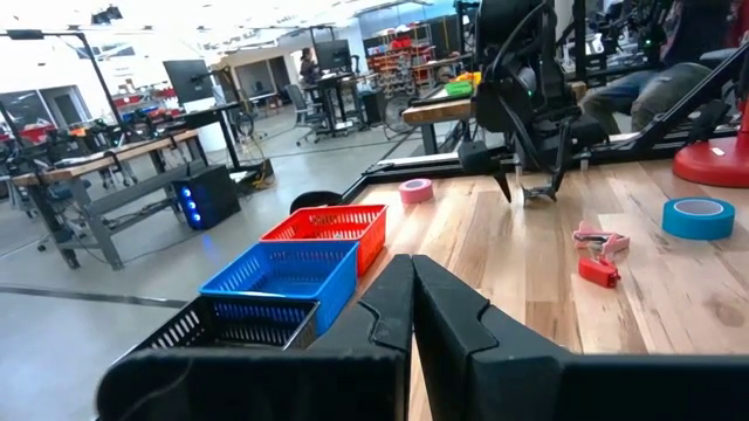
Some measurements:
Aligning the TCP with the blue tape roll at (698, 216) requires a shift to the right.
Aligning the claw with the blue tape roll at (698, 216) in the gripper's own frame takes 0.327 meters to the right and 0.082 meters down.
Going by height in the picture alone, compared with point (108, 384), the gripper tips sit higher.
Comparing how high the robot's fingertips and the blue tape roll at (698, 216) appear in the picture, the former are lower.
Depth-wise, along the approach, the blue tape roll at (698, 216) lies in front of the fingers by 0.275 meters.
